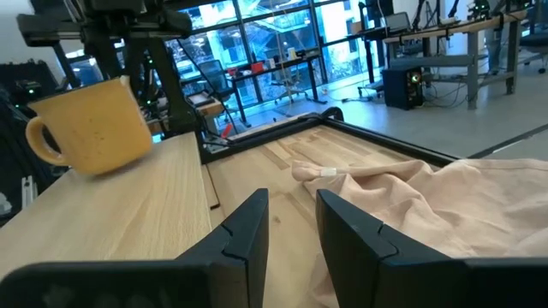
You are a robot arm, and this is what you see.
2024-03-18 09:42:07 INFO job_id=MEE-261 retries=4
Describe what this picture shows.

A gripper's two black fingers point toward a wooden work surface with a mug on the left and a crumpled pale pink cloth on the right, in a workshop-like room with large windows.

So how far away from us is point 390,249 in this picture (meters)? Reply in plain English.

0.06 metres, roughly.

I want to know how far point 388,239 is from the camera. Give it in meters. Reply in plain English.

0.07 metres.

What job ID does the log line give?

MEE-261

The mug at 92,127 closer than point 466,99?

yes

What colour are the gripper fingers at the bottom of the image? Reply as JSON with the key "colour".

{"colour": "black"}

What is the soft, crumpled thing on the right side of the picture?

A piece of cloth

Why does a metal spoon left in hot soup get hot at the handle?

Heat travels along the metal by conduction.

